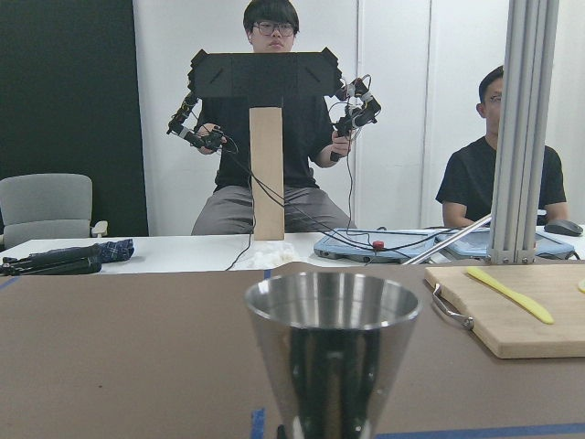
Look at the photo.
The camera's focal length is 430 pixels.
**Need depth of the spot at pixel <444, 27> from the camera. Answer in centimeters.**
245.0 centimeters

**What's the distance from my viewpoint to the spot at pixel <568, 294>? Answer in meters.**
0.525 meters

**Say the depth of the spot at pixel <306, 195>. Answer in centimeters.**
164.3 centimeters

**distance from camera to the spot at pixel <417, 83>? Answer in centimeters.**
251.5 centimeters

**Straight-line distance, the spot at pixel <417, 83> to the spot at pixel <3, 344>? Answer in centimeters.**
249.5 centimeters

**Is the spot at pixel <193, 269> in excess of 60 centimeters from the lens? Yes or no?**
yes

